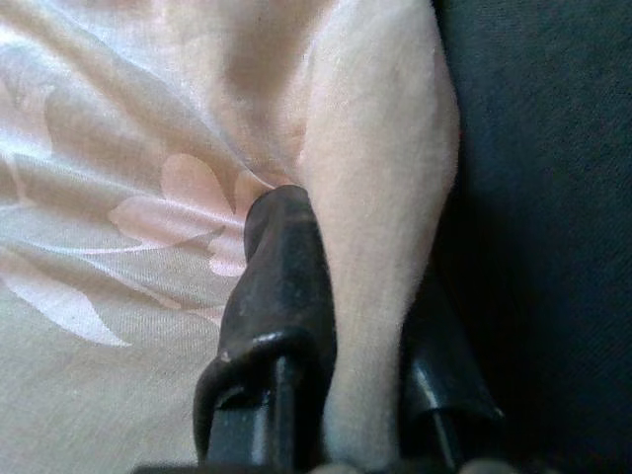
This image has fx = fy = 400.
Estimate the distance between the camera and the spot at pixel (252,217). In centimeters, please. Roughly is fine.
8
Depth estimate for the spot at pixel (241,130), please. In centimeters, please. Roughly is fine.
8
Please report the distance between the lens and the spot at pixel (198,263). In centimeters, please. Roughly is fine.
10
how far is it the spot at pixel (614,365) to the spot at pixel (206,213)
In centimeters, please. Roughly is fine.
10
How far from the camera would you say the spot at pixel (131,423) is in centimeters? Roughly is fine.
8
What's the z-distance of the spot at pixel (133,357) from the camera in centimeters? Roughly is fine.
9
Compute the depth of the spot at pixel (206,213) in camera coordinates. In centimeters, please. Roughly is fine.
10
